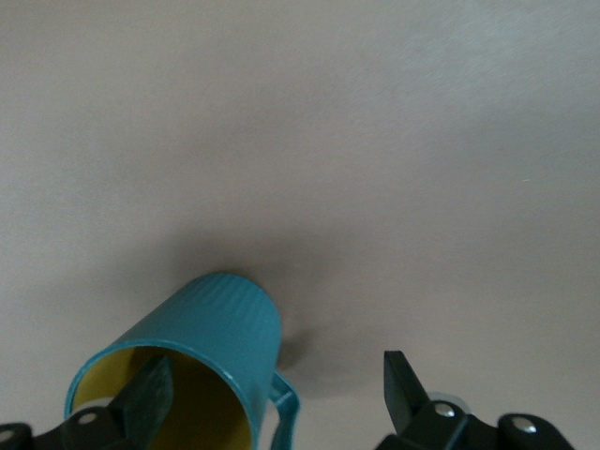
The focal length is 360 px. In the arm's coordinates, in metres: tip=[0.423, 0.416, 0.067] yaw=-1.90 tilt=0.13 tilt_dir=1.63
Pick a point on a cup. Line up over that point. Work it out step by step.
Cup: at (202, 352)
Where the gripper would land: (296, 303)
Offset right in the image: about -0.025 m
Offset up in the image: about 0.016 m (as if seen from straight overhead; perspective puts the point's pixel below the landing spot)
Image right, in the arm's axes = (cos(yaw), sin(yaw)) = (cos(-1.90), sin(-1.90)) = (-0.323, -0.946)
Image up, in the arm's axes = (-sin(yaw), cos(yaw)) = (0.946, -0.323)
Move = offset right * image right + offset up * image up = -0.025 * (-0.323, -0.946) + 0.016 * (0.946, -0.323) = (0.023, 0.018) m
Goal = tip + move = (0.423, 0.416) + (0.023, 0.018) = (0.446, 0.434) m
Distance to move = sqrt(0.023^2 + 0.018^2) = 0.029 m
Already lined up (within 0.02 m)? 0.029 >= 0.02, so no
